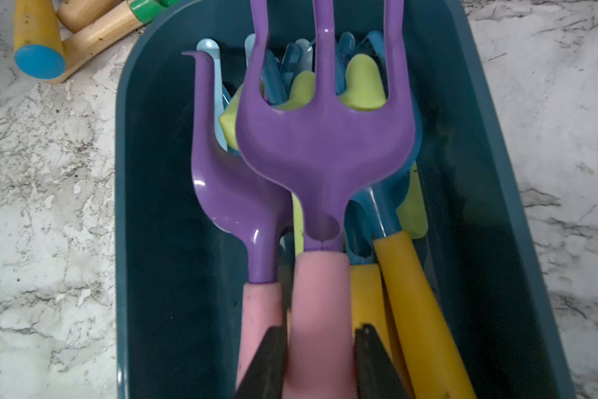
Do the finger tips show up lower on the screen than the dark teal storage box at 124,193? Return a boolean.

true

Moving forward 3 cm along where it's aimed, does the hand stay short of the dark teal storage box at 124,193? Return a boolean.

true

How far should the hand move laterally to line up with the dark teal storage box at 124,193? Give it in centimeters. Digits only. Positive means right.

-9.2

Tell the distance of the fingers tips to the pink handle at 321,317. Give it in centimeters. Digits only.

1.9

